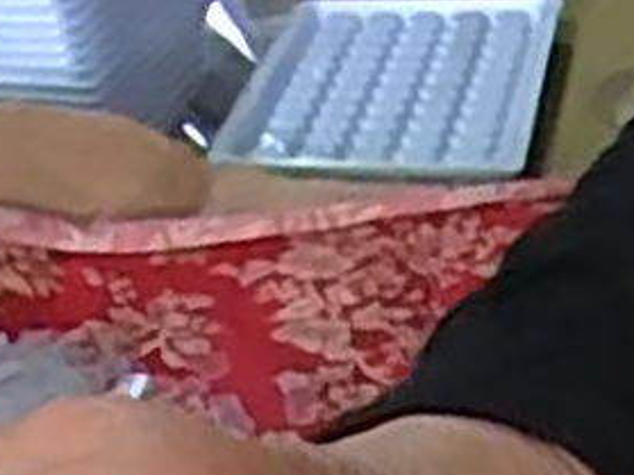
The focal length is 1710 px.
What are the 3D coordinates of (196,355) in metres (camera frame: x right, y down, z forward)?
(-0.031, 0.031, 0.448)

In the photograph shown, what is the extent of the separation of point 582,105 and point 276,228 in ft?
0.47

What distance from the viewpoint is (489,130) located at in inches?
21.82

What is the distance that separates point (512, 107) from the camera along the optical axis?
22.29 inches

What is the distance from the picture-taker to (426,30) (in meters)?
0.62

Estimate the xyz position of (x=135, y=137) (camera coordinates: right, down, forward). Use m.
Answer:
(-0.054, -0.029, 0.503)

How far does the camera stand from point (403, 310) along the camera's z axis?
0.45m

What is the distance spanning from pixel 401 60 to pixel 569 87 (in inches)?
2.38

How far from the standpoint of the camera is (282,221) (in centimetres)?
48.2

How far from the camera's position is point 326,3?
2.118 ft

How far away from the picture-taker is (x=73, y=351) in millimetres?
446

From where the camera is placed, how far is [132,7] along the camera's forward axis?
1.885 ft

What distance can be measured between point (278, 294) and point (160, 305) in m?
0.03

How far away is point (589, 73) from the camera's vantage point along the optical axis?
0.59 m

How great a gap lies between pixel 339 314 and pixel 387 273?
0.02 metres

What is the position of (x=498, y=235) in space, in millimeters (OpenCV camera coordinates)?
(49, -1, 473)

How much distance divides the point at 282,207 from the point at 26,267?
0.07m
